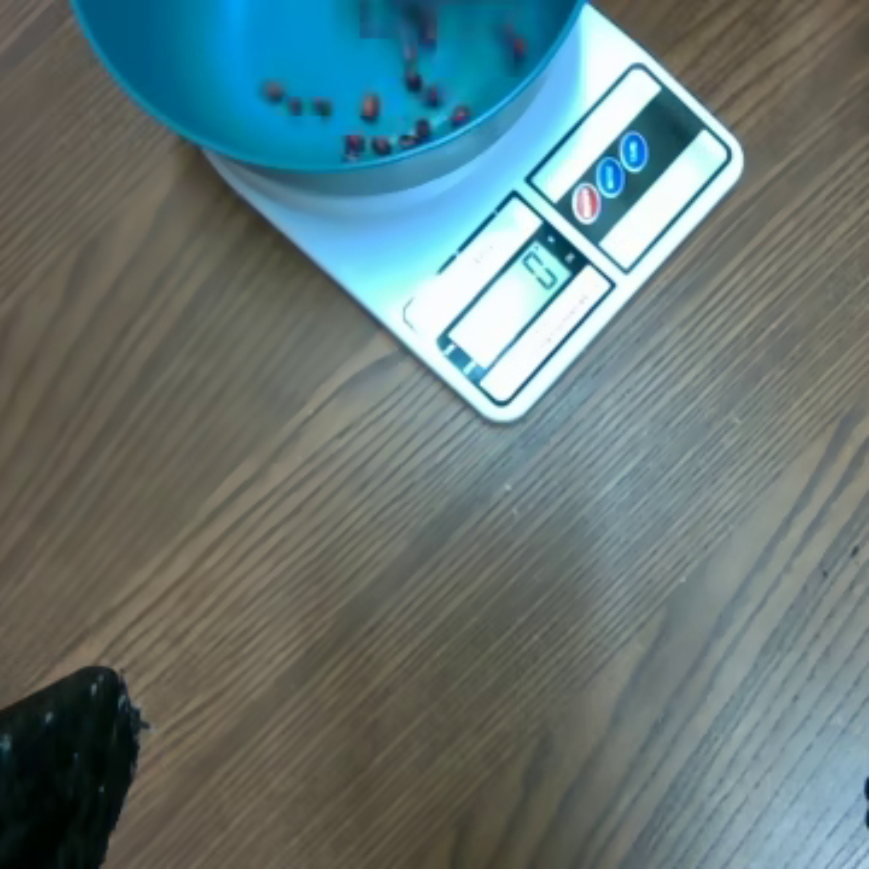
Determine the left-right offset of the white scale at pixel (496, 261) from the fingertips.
left by 9 millimeters
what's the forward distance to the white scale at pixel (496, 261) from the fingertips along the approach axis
239 millimeters
